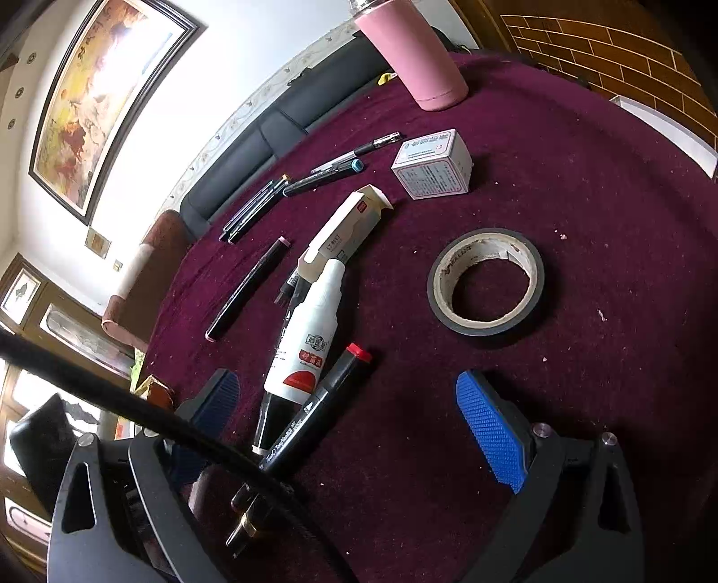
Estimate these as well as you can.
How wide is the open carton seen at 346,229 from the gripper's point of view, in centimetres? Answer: Measured across, the open carton seen at 346,229 comes to 3.0 centimetres.
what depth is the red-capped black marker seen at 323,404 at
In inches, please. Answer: The camera is separated from the red-capped black marker seen at 323,404 by 5.6 inches.
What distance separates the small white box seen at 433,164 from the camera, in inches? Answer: In camera coordinates, the small white box seen at 433,164 has a depth of 6.1 inches.
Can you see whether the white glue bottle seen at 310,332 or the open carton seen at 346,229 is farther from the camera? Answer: Comparing how far the white glue bottle seen at 310,332 and the open carton seen at 346,229 are from the camera, the farther is the open carton.
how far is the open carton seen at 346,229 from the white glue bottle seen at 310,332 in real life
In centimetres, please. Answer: The open carton seen at 346,229 lies at a distance from the white glue bottle seen at 310,332 of about 7.9 centimetres.
